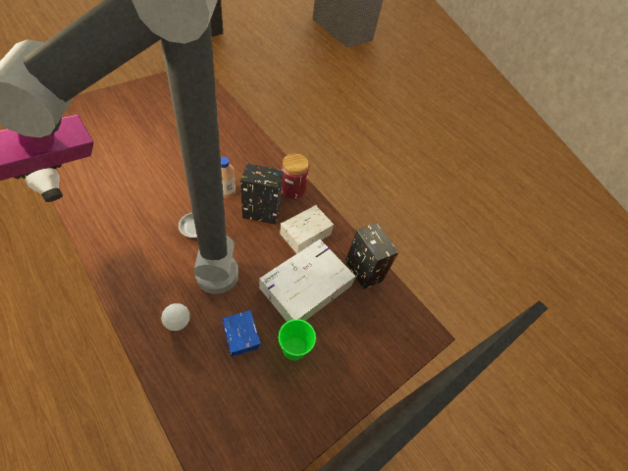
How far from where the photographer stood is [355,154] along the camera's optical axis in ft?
8.34

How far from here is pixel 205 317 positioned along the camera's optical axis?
3.068 feet

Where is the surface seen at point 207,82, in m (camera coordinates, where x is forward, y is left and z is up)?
(0.522, 0.144, 0.207)

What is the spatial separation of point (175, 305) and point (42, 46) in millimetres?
575

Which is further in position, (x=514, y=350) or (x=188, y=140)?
(x=514, y=350)

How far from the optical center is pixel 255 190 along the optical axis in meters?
1.01

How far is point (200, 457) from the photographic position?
0.77m

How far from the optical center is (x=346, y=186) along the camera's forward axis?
7.764ft

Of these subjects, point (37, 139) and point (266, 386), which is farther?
point (266, 386)

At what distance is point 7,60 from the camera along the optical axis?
0.46 metres

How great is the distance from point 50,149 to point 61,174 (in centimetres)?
61.2

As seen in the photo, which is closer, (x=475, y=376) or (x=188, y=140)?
(x=188, y=140)

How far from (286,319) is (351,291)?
0.19 m

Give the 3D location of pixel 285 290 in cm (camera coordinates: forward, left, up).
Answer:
(94.1, 7.1, -13.5)

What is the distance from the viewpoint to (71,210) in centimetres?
106.1

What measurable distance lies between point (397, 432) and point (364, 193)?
187.1 centimetres

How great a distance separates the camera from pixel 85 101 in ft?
4.32
